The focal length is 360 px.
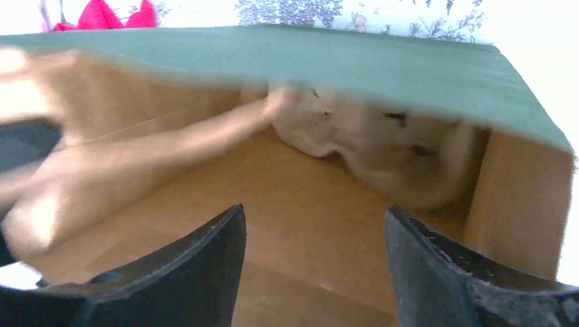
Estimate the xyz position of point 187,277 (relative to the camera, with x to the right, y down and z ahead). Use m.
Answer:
(-0.024, 0.027, 0.086)

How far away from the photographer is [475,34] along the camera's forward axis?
0.293 meters

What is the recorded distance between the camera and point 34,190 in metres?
0.183

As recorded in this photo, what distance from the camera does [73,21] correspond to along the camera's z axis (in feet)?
1.610

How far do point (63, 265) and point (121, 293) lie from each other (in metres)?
0.152

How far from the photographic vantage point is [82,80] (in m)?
0.182

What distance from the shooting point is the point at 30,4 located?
1.453 feet

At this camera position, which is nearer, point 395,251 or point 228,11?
point 395,251

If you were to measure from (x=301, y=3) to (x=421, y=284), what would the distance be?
1.052 feet

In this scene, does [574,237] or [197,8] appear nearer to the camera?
[574,237]

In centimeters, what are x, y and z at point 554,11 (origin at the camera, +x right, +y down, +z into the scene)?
(20.9, -12.0, 26.5)

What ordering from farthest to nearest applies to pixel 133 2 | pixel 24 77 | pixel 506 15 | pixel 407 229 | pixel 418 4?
pixel 133 2
pixel 418 4
pixel 506 15
pixel 24 77
pixel 407 229

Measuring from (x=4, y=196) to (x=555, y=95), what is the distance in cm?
37.7

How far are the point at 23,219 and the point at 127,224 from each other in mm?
49

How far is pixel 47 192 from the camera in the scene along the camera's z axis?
187 millimetres

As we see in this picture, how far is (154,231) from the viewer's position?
8.42 inches

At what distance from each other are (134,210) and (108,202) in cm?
1.7

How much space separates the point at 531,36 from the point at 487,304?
0.989 feet

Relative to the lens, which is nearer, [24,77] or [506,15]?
[24,77]

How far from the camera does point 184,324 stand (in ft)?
0.274

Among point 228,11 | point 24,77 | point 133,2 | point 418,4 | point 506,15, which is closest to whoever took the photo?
point 24,77

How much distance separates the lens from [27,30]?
445 millimetres

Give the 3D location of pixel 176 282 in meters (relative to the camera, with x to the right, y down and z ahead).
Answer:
(-0.025, 0.026, 0.080)
